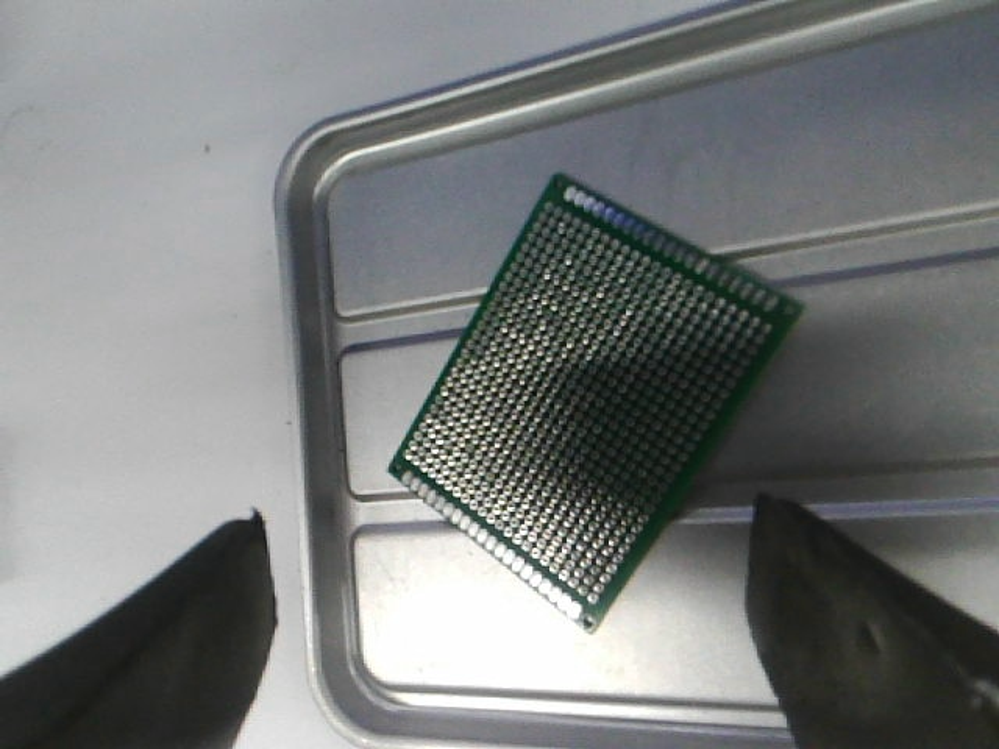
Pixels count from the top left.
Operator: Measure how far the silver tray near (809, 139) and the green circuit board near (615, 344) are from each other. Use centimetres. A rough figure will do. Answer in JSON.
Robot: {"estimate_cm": 6}
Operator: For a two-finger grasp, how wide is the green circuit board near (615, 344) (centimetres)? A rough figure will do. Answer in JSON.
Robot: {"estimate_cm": 6}
